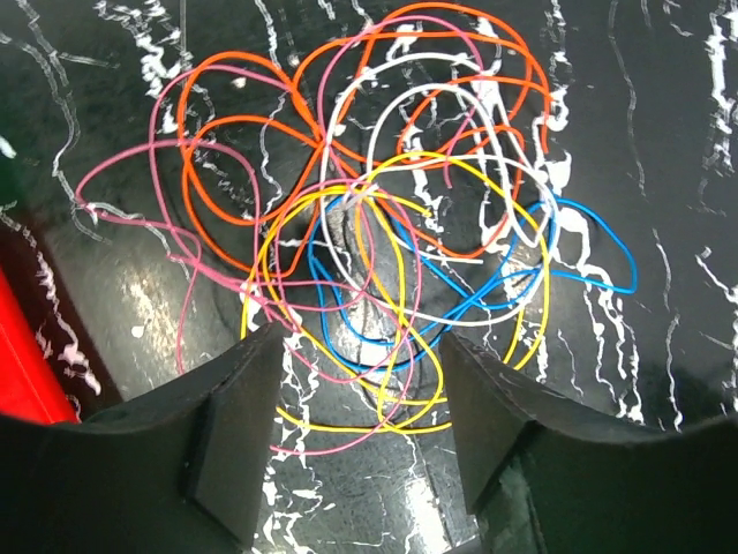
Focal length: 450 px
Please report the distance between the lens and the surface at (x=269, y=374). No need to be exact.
around 13 centimeters
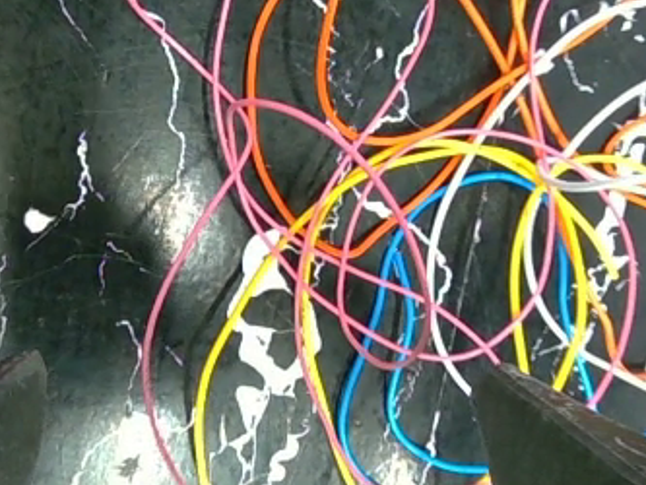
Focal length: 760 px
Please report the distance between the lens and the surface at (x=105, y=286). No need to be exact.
around 18 centimeters
